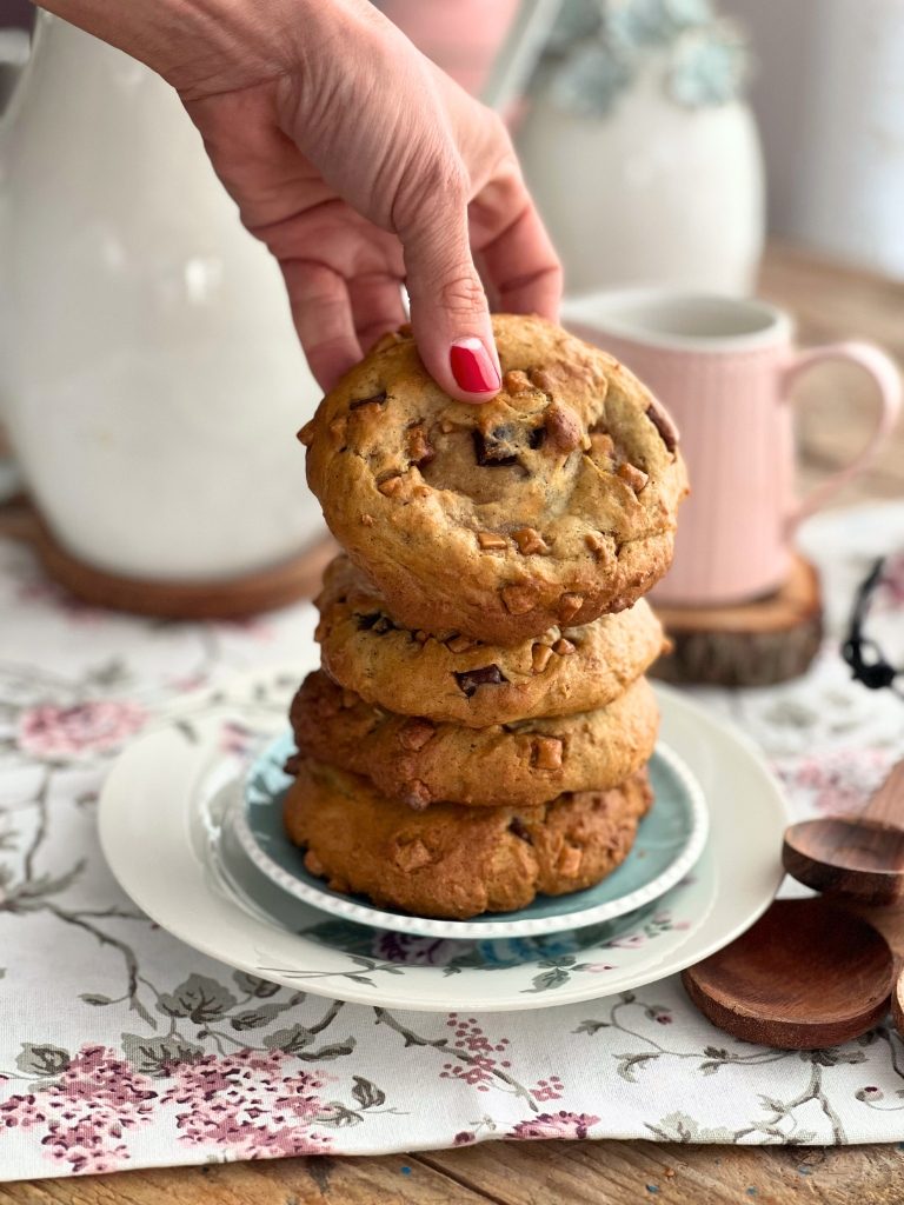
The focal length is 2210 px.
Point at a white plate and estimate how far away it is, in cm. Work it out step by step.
Pixel: (394, 966)
Edges: (105, 846), (770, 899)
Apparent size = sqrt((770 - 105)^2 + (899 - 846)^2) = 667 px
Physical size: about 19.9 cm
Depth = focal length * physical size / apparent size = 2210 * 19.9 / 667 = 65.9 cm
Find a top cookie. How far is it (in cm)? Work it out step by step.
Pixel: (500, 485)
Edges: (308, 466), (678, 503)
Apparent size = sqrt((678 - 308)^2 + (503 - 466)^2) = 372 px
Physical size: about 10.4 cm
Depth = focal length * physical size / apparent size = 2210 * 10.4 / 372 = 61.8 cm
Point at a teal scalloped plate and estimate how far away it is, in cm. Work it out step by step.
Pixel: (546, 913)
Edges: (246, 852), (695, 859)
Apparent size = sqrt((695 - 246)^2 + (859 - 852)^2) = 449 px
Physical size: about 13.6 cm
Depth = focal length * physical size / apparent size = 2210 * 13.6 / 449 = 66.9 cm
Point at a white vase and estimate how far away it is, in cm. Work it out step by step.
Pixel: (647, 191)
Edges: (517, 145), (763, 230)
Apparent size = sqrt((763 - 517)^2 + (230 - 145)^2) = 260 px
Physical size: about 12.6 cm
Depth = focal length * physical size / apparent size = 2210 * 12.6 / 260 = 107.1 cm
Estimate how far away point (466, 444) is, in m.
0.63
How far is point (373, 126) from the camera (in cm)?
64.3
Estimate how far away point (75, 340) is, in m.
0.82
